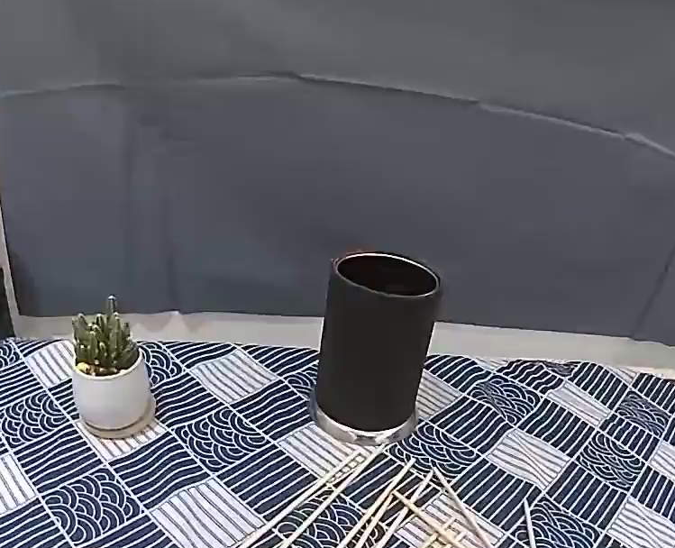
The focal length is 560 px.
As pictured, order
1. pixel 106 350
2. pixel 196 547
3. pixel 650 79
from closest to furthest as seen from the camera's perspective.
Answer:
pixel 196 547 → pixel 106 350 → pixel 650 79

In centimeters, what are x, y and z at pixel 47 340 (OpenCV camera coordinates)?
(-37.1, 6.8, 63.9)

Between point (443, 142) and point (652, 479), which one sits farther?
point (443, 142)

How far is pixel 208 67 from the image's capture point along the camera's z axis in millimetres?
592

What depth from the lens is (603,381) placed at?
687 mm

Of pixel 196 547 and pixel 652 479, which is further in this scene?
pixel 652 479

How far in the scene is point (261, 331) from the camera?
0.741 meters

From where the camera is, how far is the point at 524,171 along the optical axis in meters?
0.673

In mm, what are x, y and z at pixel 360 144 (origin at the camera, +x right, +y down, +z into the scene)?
(26, -154, 646)

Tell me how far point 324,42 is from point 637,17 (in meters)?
0.395

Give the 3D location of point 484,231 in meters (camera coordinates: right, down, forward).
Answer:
(0.188, -0.060, 0.705)

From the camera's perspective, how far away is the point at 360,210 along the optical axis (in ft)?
2.238

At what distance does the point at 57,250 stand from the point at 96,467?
327 mm

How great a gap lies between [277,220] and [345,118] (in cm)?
14.9

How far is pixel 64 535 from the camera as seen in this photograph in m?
0.380

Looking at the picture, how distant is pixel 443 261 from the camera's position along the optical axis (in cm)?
72.1

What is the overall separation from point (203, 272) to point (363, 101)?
0.952ft

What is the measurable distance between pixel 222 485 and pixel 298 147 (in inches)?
15.15

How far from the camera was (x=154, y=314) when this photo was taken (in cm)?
71.9

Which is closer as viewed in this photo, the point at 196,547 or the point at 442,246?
the point at 196,547

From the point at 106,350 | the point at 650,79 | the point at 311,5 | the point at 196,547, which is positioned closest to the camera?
the point at 196,547

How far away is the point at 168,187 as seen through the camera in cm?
64.7

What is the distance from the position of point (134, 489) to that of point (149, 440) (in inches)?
2.66
